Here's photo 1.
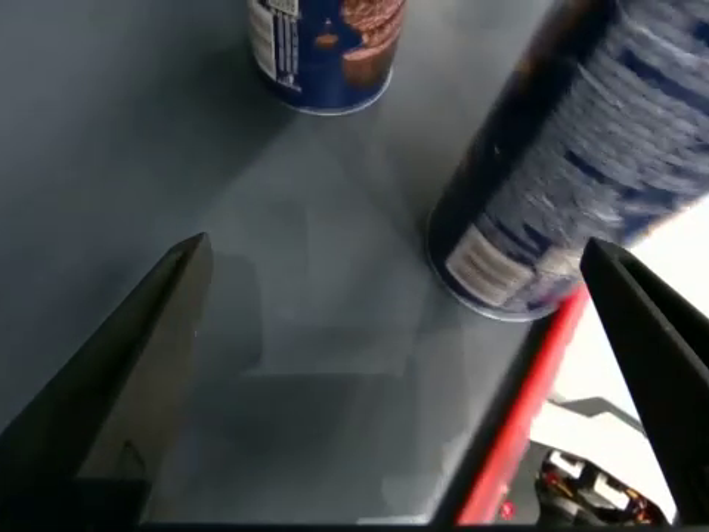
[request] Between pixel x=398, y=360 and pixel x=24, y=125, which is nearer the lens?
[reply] pixel x=398, y=360
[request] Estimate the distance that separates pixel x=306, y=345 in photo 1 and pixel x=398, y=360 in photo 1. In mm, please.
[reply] 35 millimetres
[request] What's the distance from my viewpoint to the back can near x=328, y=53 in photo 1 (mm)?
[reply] 191 millimetres
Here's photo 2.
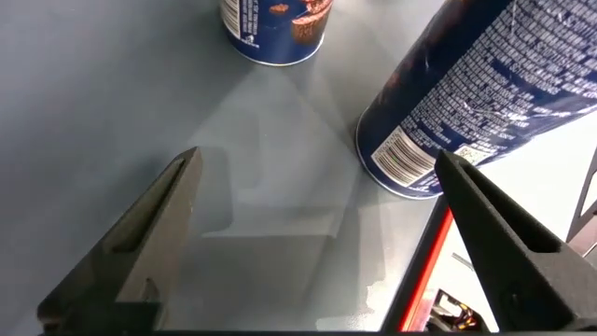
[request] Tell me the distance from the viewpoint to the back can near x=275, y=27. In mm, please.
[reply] 165 millimetres
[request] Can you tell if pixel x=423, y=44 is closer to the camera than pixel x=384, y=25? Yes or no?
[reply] yes
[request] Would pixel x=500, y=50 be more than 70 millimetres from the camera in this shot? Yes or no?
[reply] yes
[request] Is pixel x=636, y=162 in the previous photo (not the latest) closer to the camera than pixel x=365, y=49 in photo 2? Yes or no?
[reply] yes
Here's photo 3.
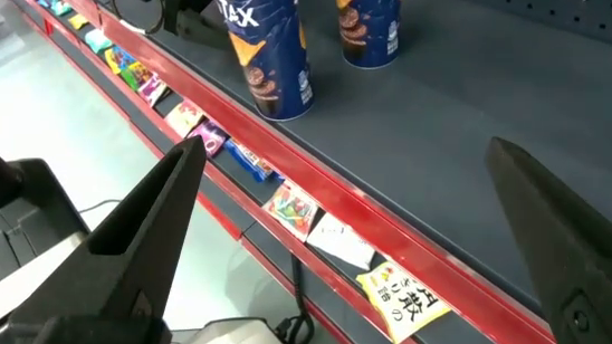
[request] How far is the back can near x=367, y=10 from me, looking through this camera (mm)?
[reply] 336 millimetres
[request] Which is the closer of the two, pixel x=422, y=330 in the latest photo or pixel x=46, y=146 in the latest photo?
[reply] pixel x=422, y=330 in the latest photo
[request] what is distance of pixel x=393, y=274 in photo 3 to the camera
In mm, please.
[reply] 661 millimetres
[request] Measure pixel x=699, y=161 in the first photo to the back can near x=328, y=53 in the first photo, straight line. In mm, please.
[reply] 136 millimetres
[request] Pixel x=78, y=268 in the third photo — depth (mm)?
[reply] 75 millimetres
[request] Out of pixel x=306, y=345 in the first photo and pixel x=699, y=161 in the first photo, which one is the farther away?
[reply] pixel x=306, y=345 in the first photo
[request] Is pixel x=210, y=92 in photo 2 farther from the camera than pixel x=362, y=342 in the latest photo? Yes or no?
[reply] no
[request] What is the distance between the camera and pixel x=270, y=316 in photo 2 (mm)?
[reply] 145 millimetres
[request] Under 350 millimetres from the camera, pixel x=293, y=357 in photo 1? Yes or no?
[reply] yes
